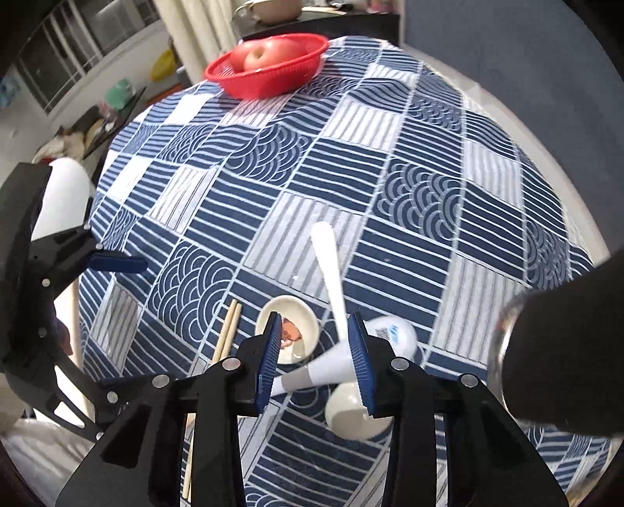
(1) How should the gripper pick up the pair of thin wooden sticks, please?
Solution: Please close the jaws gently across both sticks near their middle and lift them slowly so they stay together.
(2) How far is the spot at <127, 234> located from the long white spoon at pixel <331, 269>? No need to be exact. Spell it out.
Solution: Twenty-three centimetres
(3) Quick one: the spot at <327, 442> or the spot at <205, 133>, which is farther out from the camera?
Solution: The spot at <205, 133>
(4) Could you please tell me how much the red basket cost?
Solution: Sorry, the photo can't show that.
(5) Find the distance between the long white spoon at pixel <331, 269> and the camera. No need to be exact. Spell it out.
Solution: Seventeen centimetres
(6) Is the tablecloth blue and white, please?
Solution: Yes, the tablecloth is blue and white.
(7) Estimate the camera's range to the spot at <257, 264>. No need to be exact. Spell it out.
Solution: Eighteen centimetres
